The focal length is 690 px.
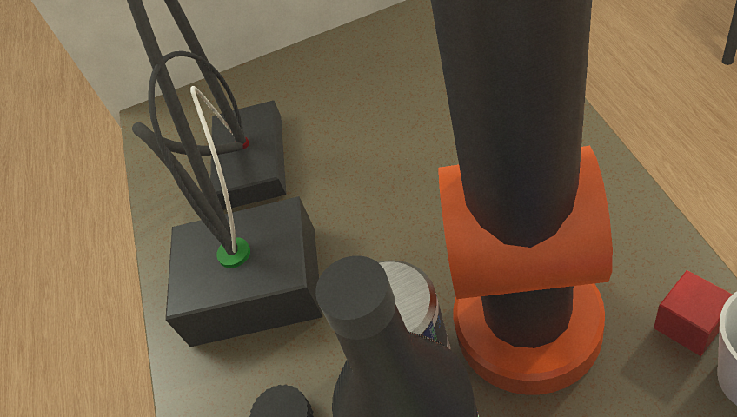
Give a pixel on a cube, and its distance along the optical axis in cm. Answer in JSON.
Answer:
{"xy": [692, 312], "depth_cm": 51.3}

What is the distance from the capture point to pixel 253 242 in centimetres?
62.2

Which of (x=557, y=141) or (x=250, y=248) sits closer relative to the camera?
(x=557, y=141)

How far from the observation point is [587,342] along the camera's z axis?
0.520m

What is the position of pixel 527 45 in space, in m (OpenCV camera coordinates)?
(0.065, -0.067, 0.280)

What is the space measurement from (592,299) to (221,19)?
1.795 ft

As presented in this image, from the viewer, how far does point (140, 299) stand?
5.761 ft

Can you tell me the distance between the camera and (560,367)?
0.513 meters

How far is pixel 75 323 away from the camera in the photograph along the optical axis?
1.753m

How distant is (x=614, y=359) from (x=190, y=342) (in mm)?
367

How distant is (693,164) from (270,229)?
134.7 cm

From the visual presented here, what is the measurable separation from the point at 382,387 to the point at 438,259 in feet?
1.077

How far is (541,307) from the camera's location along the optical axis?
0.481m

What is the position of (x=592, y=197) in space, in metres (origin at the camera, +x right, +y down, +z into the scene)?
(0.134, -0.007, 0.410)

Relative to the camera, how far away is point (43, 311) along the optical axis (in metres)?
1.800

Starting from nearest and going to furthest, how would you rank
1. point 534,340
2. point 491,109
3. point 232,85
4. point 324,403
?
point 491,109 → point 534,340 → point 324,403 → point 232,85

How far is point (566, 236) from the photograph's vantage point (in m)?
0.412

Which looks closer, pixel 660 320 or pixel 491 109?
pixel 491 109
